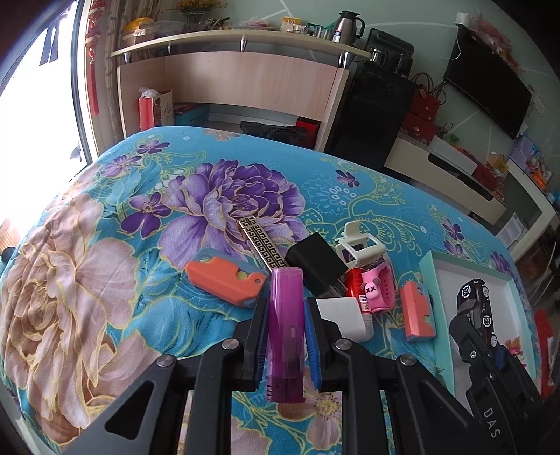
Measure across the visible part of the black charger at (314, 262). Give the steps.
True size ≈ 5.4 cm
Endpoints: (298, 242), (334, 286)
Size in the image = √((334 - 298)² + (286 - 242)²) = 57 px
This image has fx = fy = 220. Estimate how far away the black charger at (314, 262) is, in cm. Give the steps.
Distance from the camera = focal length × true size / size in the image = 220 × 5.4 / 57 = 20.8 cm
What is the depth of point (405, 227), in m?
0.303
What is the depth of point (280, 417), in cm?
12.6
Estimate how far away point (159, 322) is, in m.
0.153
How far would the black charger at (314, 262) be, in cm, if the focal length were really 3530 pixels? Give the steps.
Distance from the camera = focal length × true size / size in the image = 3530 × 5.4 / 57 = 334.4 cm
